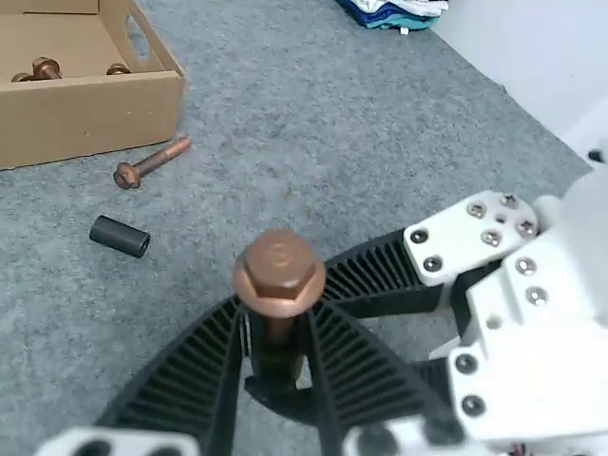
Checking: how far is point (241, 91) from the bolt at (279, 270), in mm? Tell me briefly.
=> Best guess: 273 millimetres.
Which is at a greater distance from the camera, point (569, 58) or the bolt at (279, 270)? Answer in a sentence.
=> Point (569, 58) is further away.
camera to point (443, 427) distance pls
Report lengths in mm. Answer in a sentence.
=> I'd estimate 74 millimetres.
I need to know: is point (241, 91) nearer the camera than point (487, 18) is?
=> Yes.
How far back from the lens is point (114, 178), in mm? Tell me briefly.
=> 263 millimetres.
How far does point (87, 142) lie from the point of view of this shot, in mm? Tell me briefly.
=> Roughly 259 millimetres.
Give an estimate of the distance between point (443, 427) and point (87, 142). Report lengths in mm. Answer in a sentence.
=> I'd say 252 millimetres.
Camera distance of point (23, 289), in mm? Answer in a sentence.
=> It's roughly 216 millimetres from the lens.
